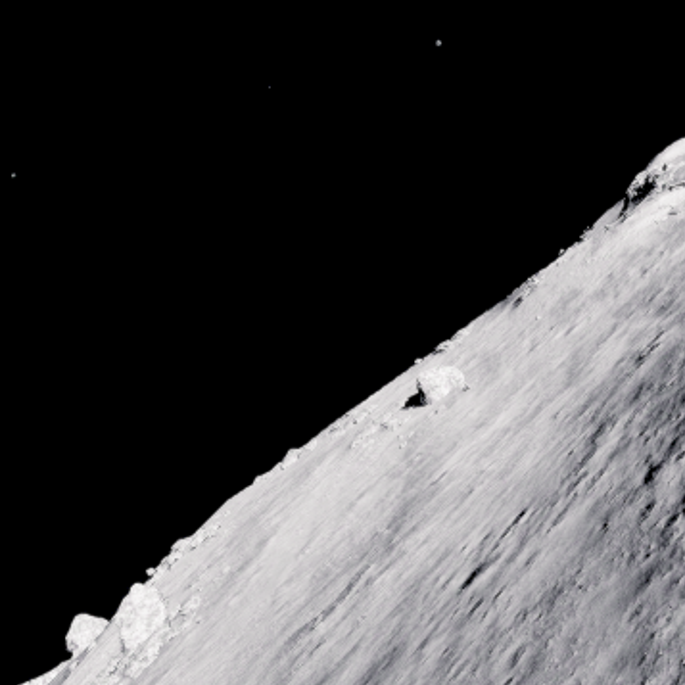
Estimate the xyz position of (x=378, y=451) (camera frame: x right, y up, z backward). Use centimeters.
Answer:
(251, -725, -3933)

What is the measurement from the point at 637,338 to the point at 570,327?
11533 mm

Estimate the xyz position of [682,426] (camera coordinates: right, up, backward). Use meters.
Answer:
(8.00, -2.02, -13.40)

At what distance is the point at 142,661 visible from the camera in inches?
1368

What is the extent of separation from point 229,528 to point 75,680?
43.9 feet

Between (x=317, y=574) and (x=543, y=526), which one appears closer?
(x=543, y=526)

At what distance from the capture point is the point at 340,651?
61.6 ft

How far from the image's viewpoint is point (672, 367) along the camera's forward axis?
17677 millimetres

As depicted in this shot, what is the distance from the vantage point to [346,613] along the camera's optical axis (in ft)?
70.5

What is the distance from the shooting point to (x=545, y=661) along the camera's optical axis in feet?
31.5

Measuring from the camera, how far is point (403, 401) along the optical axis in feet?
153

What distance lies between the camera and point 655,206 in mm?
47150

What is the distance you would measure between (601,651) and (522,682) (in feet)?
5.54

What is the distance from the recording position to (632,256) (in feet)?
133

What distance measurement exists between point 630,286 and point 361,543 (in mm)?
20696

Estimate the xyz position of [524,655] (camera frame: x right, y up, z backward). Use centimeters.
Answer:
(327, -565, -1028)

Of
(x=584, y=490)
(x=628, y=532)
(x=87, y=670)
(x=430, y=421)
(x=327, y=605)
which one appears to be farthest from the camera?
(x=87, y=670)

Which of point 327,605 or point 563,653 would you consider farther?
point 327,605

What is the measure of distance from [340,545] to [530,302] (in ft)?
91.4

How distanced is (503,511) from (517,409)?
1087cm

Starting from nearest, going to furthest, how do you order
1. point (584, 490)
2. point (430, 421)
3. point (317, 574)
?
point (584, 490) < point (317, 574) < point (430, 421)

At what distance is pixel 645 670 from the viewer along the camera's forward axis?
748cm

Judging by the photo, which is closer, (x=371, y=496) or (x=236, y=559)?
(x=371, y=496)
